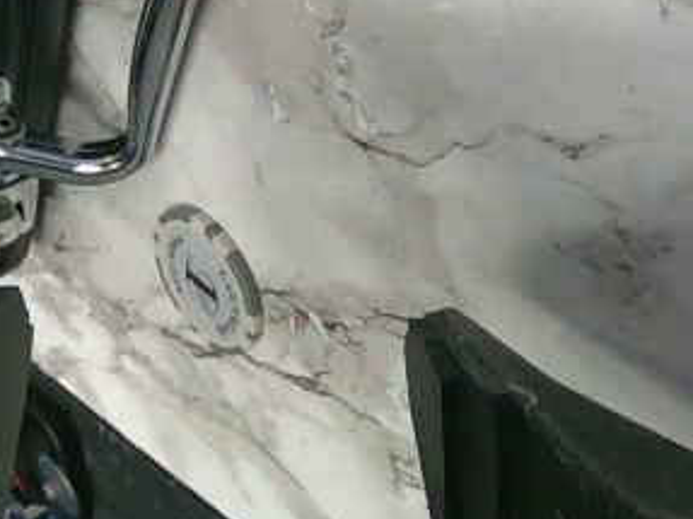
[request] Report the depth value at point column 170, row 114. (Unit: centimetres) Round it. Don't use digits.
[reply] Twenty-two centimetres.
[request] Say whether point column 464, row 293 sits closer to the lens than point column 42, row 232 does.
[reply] Yes.
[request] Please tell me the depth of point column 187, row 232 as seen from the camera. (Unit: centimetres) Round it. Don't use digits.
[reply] Twenty-three centimetres.
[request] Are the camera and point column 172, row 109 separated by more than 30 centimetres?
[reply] No.
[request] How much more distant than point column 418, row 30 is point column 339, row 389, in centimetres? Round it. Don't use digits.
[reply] Seven centimetres.
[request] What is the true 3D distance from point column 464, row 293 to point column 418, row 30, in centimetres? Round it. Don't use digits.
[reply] Five centimetres.
